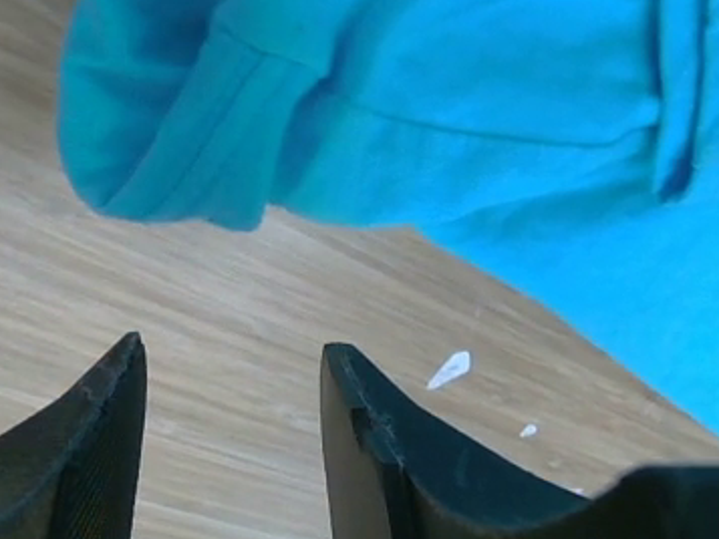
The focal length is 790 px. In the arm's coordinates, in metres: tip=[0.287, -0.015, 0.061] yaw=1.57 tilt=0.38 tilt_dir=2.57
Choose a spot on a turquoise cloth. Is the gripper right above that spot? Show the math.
Turquoise cloth: pixel (556, 23)
Spot straight below the gripper: (195, 228)
Gap right in the picture ~ 0.079 m
Gap up in the picture ~ 0.048 m
Picture right, in the arm's axes = (cos(yaw), sin(yaw)) = (cos(1.57), sin(1.57)) = (0.001, 1.000)
Picture up, in the arm's axes = (-sin(yaw), cos(yaw)) = (-1.000, 0.001)
Move = gap right * picture right + gap up * picture up = 0.079 * (0.001, 1.000) + 0.048 * (-1.000, 0.001) = (-0.048, 0.079) m
New position = tip + move = (0.287, -0.015) + (-0.048, 0.079) = (0.239, 0.064) m
Length of the move = sqrt((-0.048)**2 + 0.079**2) = 0.092 m
Lined up (within 0.02 m)? 0.092 >= 0.02, so no
